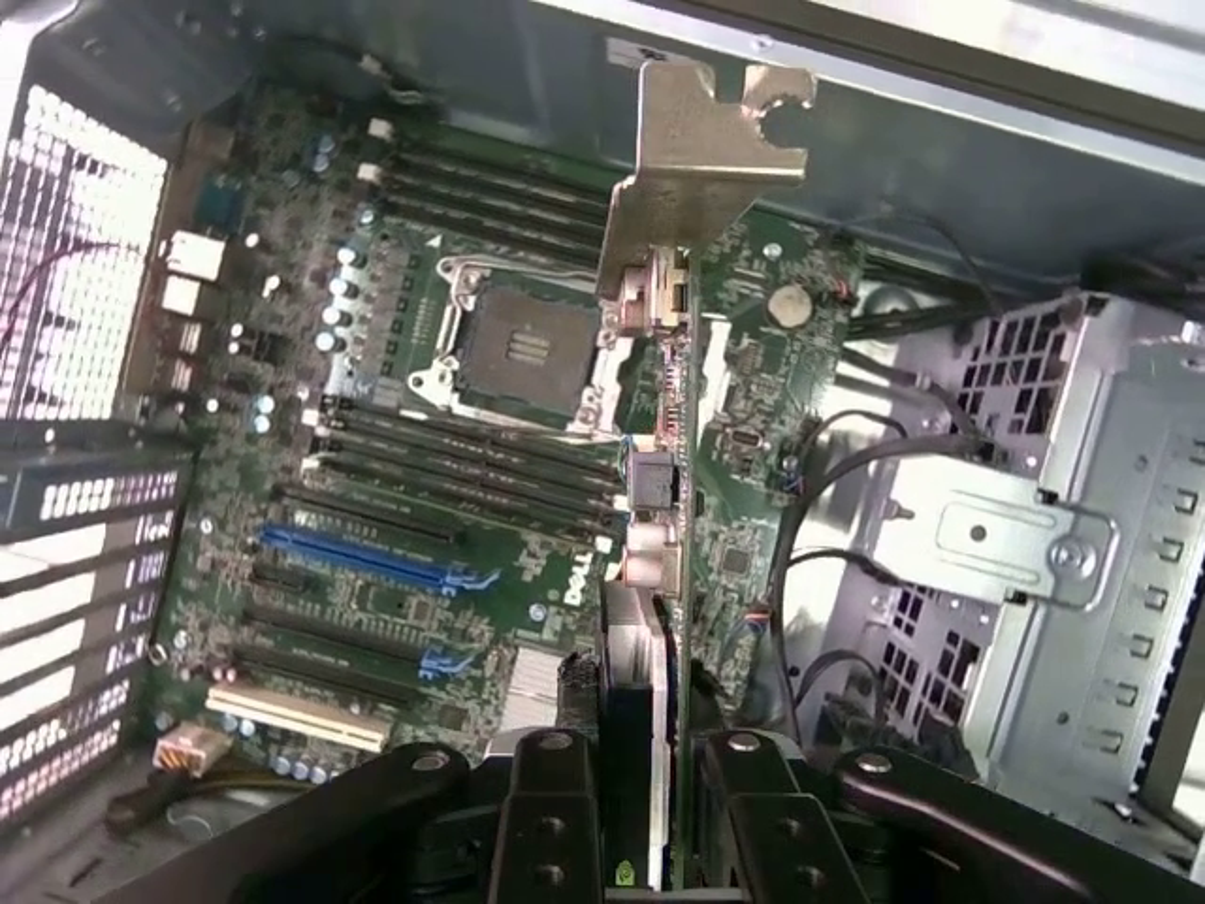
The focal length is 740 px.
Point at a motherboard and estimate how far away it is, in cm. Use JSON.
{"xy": [407, 394], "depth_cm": 35.3}
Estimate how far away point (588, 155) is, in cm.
34.0
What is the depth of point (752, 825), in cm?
8.2
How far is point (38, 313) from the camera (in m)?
0.262
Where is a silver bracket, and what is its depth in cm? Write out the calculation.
Pixel: (968, 528)
Opposite edges: (883, 504), (1107, 571)
Size in pixels = √((1107 - 883)² + (571 - 504)²) = 234 px
Actual size ≈ 8.8 cm
Distance = focal length · actual size / size in pixels = 740 · 8.8 / 234 = 27.8 cm
